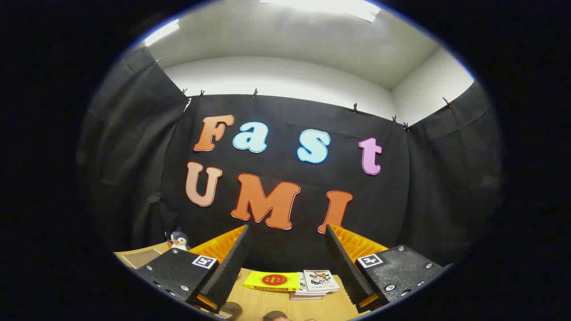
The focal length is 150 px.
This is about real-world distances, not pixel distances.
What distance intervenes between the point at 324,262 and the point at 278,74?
2012 millimetres

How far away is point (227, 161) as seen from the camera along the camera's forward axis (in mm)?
881

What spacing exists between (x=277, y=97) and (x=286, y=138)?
1.401ft

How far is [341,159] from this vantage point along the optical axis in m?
0.865

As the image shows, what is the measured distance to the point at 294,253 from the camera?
72.4 centimetres

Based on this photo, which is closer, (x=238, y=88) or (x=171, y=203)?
(x=171, y=203)

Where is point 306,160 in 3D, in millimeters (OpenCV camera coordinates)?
(98, -42, 860)

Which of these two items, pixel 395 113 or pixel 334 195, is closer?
pixel 334 195

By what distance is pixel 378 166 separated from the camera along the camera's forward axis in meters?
0.853

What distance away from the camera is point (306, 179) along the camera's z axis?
2.736ft

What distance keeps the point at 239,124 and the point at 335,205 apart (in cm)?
87.8

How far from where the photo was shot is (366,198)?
0.801 metres

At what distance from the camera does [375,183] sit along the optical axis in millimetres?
825

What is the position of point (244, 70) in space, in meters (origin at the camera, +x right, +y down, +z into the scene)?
(-0.536, -1.307, 1.323)

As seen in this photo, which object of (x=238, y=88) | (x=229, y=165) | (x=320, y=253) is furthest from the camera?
(x=238, y=88)

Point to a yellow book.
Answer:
(272, 280)

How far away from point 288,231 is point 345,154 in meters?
0.630

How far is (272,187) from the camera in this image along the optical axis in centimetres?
82.4
